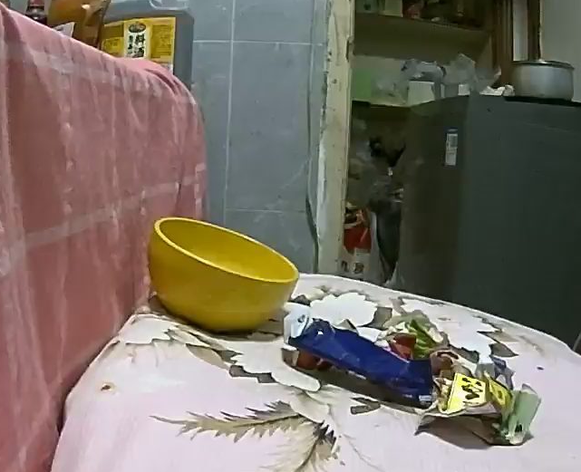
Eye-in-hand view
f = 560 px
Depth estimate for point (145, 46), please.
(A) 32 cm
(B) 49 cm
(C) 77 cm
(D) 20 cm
(C)
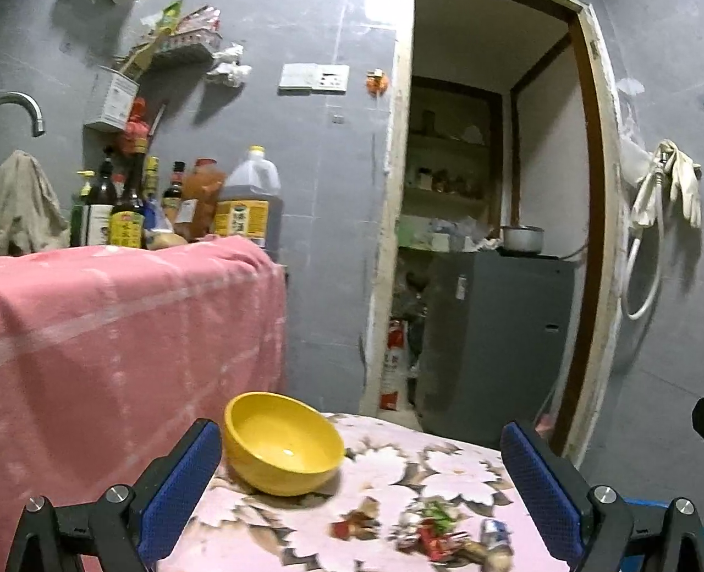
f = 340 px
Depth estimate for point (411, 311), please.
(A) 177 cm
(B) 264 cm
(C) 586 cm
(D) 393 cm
(A)
